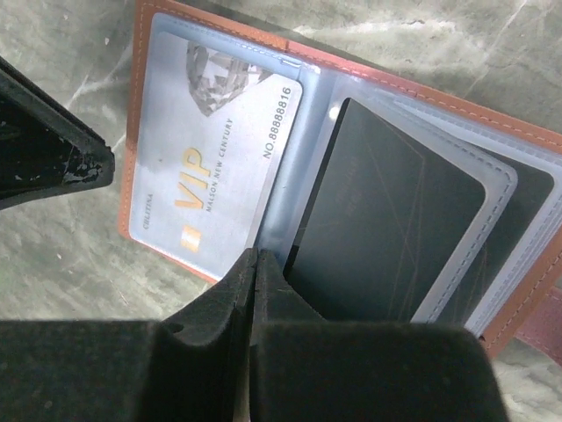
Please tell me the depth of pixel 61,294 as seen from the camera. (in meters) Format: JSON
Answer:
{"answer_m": 0.227}
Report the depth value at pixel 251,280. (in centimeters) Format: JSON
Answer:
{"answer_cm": 10.7}
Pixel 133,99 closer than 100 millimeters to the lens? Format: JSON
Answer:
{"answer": false}
